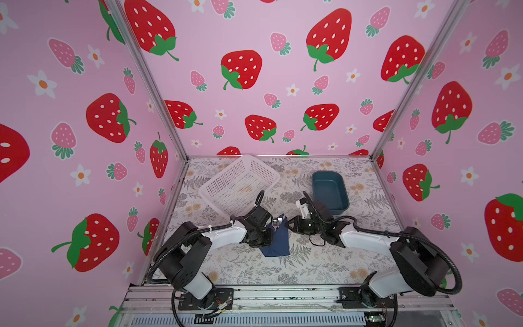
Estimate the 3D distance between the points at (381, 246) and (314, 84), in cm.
75.2
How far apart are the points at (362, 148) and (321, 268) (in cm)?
78.1
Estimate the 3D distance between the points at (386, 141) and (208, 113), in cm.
102.1
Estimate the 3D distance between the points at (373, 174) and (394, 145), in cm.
19.2
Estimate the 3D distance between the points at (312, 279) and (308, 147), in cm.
73.7
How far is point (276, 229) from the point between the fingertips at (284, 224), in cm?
8.8
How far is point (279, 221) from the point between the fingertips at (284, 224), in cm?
9.6
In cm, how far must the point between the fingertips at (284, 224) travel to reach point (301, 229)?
10.3
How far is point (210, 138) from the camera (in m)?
1.170
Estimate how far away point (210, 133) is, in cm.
115.1
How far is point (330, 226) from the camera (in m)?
0.704
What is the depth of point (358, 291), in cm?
75.8
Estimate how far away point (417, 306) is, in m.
0.740
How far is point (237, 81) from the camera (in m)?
0.929
